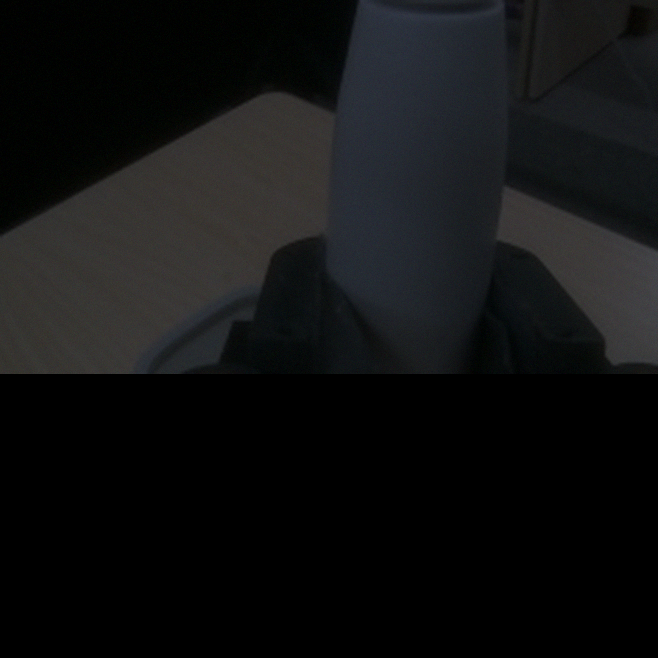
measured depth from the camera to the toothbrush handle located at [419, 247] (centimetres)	8
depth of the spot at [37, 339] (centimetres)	40
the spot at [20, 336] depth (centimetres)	40
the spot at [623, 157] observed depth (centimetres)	148
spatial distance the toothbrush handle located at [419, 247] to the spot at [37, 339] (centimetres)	39
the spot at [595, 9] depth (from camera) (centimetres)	173
